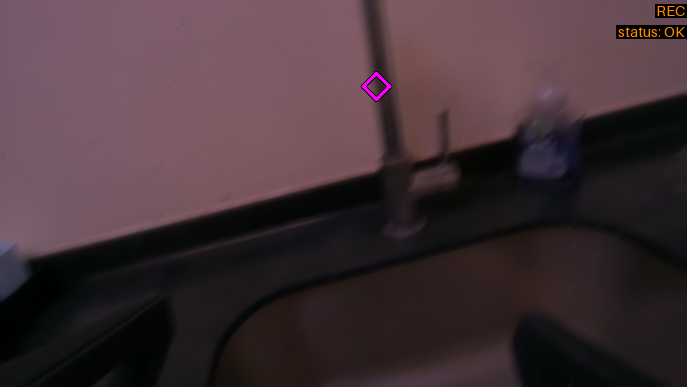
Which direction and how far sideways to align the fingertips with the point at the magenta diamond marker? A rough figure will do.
Right by 3cm

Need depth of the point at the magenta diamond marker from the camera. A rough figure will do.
~39cm

